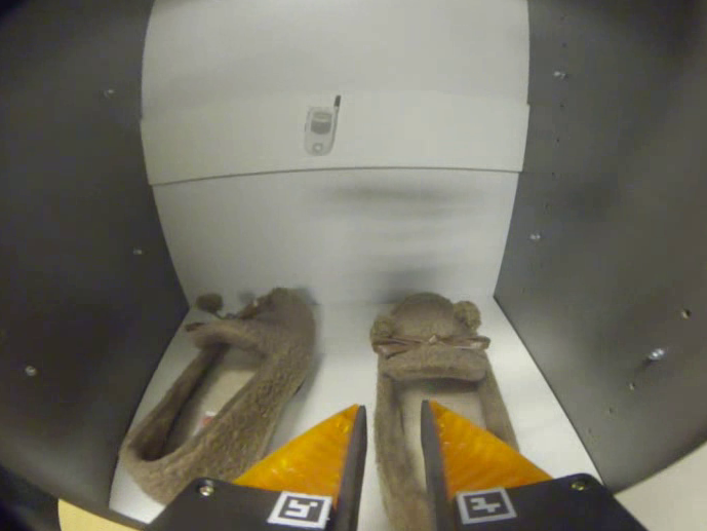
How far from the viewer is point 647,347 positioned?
11.9 centimetres

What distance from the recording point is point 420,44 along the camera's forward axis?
0.696ft

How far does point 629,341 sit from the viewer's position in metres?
0.135

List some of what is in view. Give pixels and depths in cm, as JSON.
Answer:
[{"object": "white back panel", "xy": [337, 232], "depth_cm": 30.0}, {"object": "shelf", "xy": [337, 140], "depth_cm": 25.6}]

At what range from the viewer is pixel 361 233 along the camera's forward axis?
30.1cm

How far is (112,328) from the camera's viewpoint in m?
0.205

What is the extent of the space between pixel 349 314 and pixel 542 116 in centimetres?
27.2

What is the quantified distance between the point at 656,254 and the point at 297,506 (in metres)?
0.191

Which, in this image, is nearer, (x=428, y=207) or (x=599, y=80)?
(x=599, y=80)

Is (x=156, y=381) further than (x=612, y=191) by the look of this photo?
Yes

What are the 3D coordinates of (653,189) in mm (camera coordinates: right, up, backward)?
(149, 47, -115)

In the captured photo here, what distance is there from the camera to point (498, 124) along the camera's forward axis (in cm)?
24.4

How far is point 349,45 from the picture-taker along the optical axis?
0.214 metres

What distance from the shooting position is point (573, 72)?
162 millimetres

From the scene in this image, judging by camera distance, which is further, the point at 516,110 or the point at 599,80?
the point at 516,110

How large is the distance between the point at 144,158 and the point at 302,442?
0.950 feet

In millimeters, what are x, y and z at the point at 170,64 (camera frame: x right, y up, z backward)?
(-167, 199, -207)

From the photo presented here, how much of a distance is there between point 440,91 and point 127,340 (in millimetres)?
342
